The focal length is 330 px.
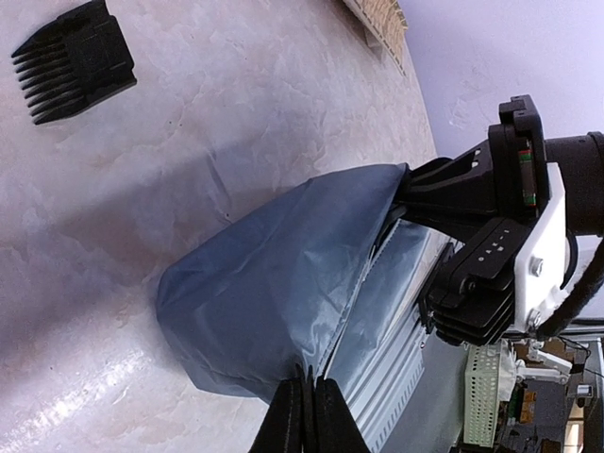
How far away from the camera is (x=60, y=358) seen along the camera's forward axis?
114 mm

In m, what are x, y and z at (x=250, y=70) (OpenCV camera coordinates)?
(-0.038, -0.113, 0.221)

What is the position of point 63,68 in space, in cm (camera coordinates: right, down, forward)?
(-11.0, -7.3, 11.3)

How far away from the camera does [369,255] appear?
0.145 m

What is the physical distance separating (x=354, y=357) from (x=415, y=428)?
0.412 metres

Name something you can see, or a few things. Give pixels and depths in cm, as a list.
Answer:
- black guard [73, 61]: 11.5 cm

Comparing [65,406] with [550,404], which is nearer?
[65,406]

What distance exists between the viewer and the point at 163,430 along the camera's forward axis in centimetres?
14.8

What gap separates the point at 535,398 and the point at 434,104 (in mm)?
3498

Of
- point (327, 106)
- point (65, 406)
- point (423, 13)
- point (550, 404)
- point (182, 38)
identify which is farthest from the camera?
point (550, 404)

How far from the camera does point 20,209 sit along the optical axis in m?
0.107

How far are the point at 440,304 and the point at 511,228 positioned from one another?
0.046 metres

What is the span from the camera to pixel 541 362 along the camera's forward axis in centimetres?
103.1

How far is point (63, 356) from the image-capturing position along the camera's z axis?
11.6cm

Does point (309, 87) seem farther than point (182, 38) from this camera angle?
Yes

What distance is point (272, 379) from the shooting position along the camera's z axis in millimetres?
94

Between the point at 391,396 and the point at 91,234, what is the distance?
365mm

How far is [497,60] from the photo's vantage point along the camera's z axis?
0.501 m
